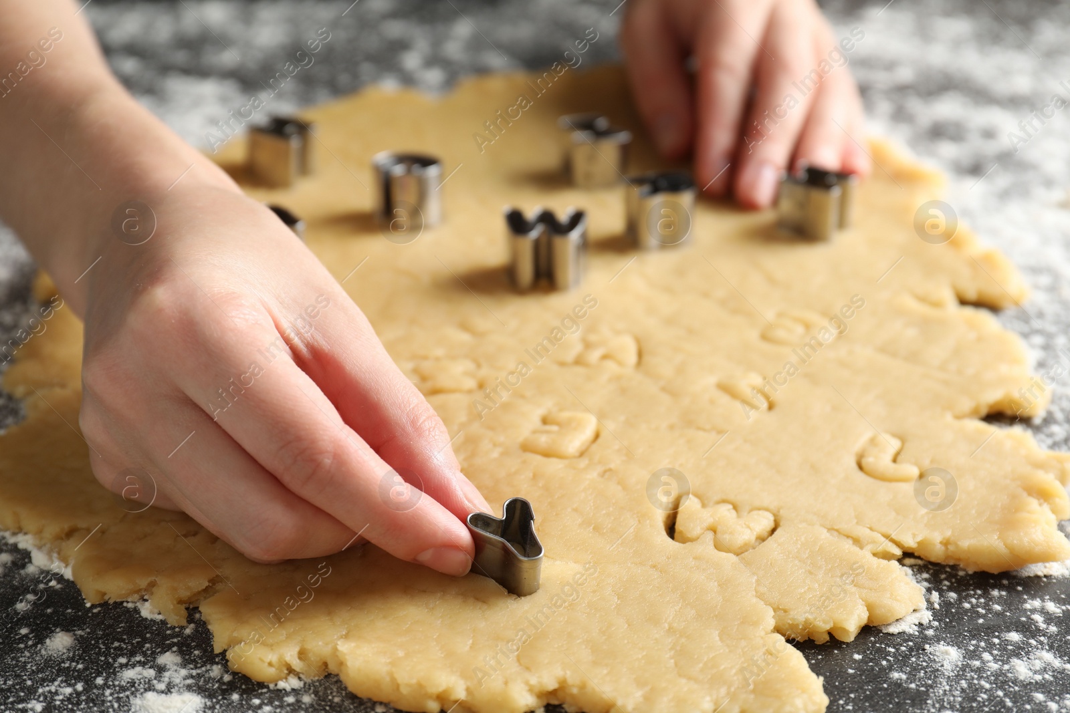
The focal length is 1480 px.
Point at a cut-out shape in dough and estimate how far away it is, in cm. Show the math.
Location: (723, 525)
Opposite edges: (677, 520), (773, 531)
Size in the image = sqrt((773 - 677)^2 + (531 - 520)^2) = 97 px
Real size: about 2.4 cm
Distance = focal length * real size / size in the image = 1480 * 2.4 / 97 = 36.6 cm
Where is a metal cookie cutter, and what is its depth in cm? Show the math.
Location: (508, 546)
Opposite edges: (502, 506), (522, 595)
Size in the image = sqrt((522 - 502)^2 + (595 - 506)^2) = 91 px
Real size: about 2.2 cm
Distance = focal length * real size / size in the image = 1480 * 2.2 / 91 = 35.8 cm
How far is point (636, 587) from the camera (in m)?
0.35
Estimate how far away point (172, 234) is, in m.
0.36
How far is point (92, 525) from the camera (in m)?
0.37
